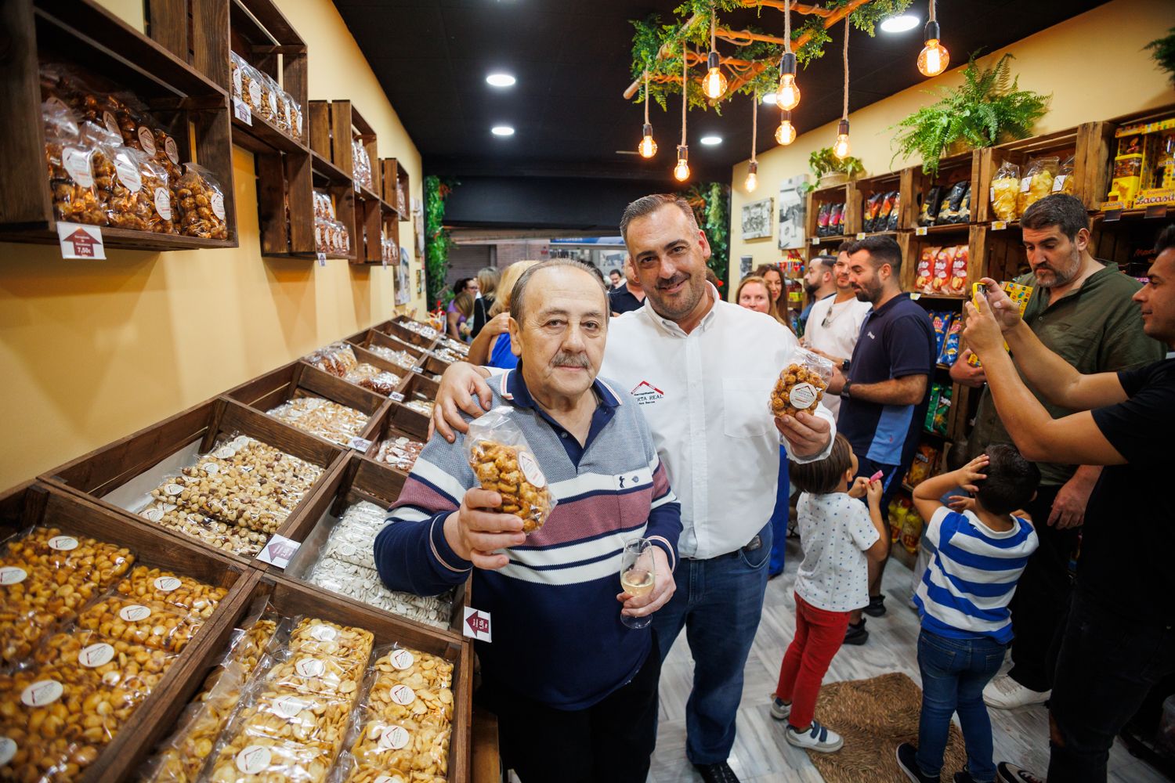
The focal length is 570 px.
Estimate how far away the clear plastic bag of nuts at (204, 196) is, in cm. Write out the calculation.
Opposite edges: (195, 163), (203, 238)
Physical span ≈ 19.5 cm
Span in pixels = sqrt((203 - 195)^2 + (238 - 163)^2) = 75 px
Depth = focal length * physical span / span in pixels = 570 * 19.5 / 75 = 148.2 cm
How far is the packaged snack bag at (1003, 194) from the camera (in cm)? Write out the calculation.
Opposite edges: (1007, 161), (1002, 221)
Physical span ≈ 35.9 cm
Span in pixels = sqrt((1007 - 1002)^2 + (221 - 161)^2) = 60 px
Depth = focal length * physical span / span in pixels = 570 * 35.9 / 60 = 341.1 cm
